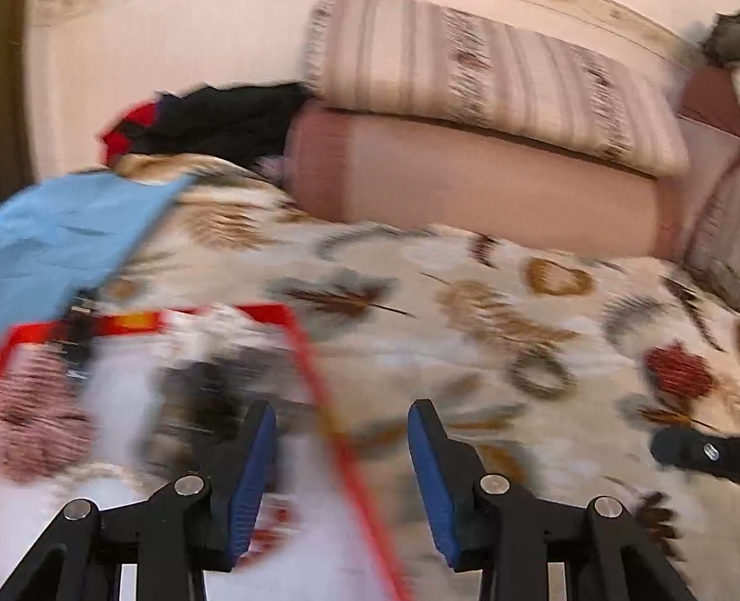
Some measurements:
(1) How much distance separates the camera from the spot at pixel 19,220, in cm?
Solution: Looks like 43.2 centimetres.
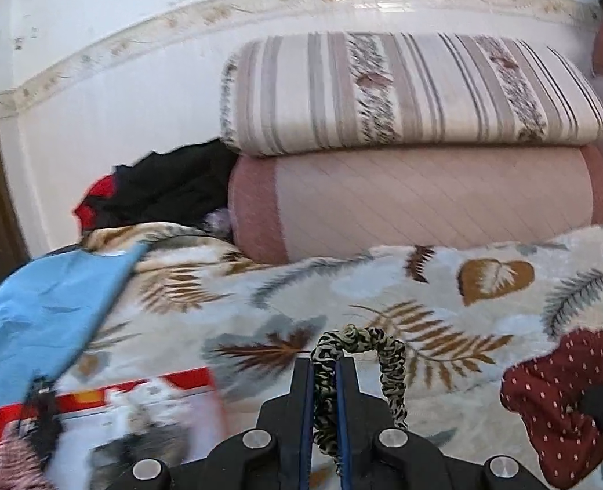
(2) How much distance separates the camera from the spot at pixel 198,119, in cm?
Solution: Looks like 86.2 centimetres.
